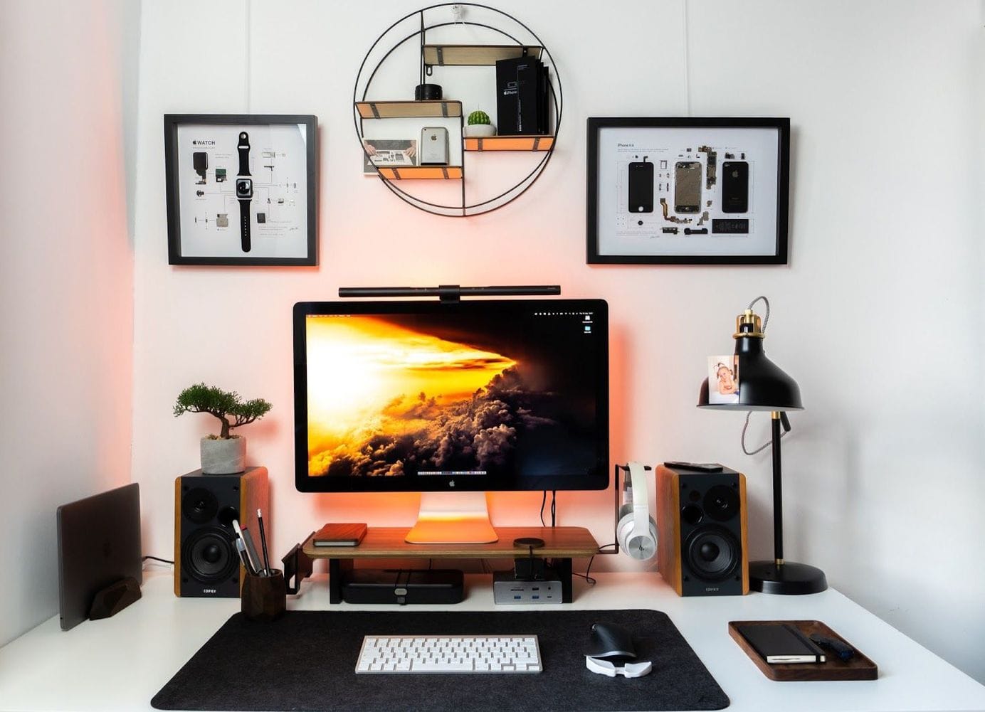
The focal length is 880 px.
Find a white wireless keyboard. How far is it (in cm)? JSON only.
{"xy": [448, 653], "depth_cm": 143.1}
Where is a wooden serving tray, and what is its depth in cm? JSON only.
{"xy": [806, 668], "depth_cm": 137.0}
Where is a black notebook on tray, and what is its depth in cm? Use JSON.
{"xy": [781, 643], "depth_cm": 143.8}
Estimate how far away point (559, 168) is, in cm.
197.2
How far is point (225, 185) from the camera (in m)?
1.952
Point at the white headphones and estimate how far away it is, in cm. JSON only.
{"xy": [638, 519], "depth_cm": 168.8}
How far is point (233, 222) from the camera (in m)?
1.951
